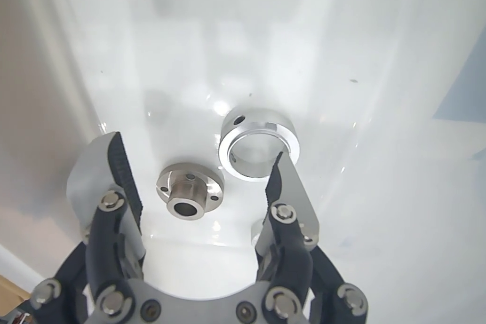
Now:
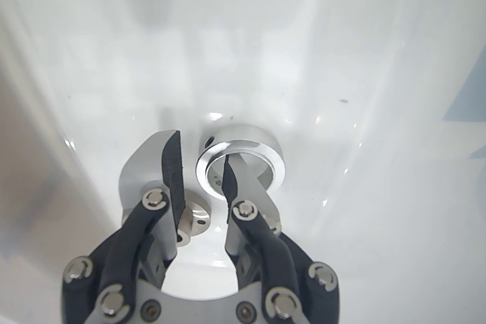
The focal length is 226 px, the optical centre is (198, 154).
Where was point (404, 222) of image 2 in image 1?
[406, 208]
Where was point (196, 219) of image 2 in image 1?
[209, 195]
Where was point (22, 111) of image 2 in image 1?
[58, 85]
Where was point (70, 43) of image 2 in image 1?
[108, 22]
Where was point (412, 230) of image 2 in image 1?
[413, 217]
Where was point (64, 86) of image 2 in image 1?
[98, 63]
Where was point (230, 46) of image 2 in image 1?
[252, 30]
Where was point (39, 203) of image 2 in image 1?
[66, 172]
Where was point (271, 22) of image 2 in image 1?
[290, 9]
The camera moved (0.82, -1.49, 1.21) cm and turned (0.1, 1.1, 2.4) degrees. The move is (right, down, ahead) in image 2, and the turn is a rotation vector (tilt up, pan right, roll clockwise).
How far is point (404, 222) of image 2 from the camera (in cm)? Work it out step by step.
Match in image 1: (406, 208)
Lens distortion: too large to triangulate
Estimated depth ≈ 16.0 cm
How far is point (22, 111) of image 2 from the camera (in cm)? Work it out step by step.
Match in image 1: (58, 85)
Lens distortion: too large to triangulate
Estimated depth ≈ 12.5 cm
